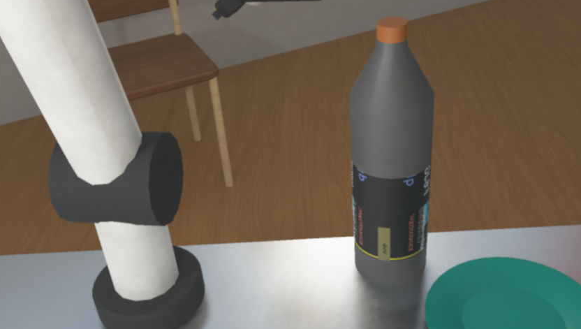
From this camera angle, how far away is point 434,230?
6.623 ft

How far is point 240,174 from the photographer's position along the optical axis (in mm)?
2376

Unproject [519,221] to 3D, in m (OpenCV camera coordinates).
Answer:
(0.730, 0.180, 2.023)

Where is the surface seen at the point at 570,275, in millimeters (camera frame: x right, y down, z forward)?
(330, 131, 747)

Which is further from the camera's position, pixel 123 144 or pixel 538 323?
pixel 538 323

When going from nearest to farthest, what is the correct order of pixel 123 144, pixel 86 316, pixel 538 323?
pixel 123 144
pixel 538 323
pixel 86 316

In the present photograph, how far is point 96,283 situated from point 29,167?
196.4 cm

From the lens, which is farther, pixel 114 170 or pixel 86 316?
pixel 86 316

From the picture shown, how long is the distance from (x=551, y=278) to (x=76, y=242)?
5.624 ft

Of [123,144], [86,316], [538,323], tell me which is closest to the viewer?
[123,144]

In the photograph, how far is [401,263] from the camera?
737 mm

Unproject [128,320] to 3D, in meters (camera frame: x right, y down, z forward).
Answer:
(-0.179, 0.171, 0.700)

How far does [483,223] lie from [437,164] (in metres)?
0.361

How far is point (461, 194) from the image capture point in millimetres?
2164

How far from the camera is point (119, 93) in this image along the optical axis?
582 millimetres

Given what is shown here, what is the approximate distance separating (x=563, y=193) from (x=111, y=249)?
5.953ft

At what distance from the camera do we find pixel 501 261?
756mm

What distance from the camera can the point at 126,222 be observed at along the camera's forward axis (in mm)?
655

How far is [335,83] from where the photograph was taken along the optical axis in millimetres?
2953

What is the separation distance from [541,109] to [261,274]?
2135 millimetres

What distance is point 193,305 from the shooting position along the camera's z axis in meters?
0.733

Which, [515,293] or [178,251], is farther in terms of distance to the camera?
[178,251]

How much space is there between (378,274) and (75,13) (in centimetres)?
44.5
